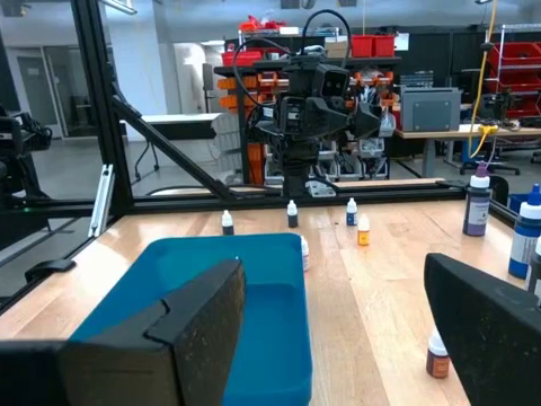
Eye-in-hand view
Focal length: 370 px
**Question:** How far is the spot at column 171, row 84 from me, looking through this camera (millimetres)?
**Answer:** Maybe 4299 mm.

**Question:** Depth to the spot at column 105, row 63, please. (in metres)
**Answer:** It's 0.695 m away.

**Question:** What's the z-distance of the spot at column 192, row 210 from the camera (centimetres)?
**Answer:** 78.2 cm.

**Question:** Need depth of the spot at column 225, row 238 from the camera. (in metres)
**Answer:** The spot at column 225, row 238 sits about 0.455 m away.

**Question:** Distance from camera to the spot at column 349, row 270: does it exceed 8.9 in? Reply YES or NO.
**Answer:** YES

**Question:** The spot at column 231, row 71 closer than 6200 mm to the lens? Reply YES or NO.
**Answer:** YES

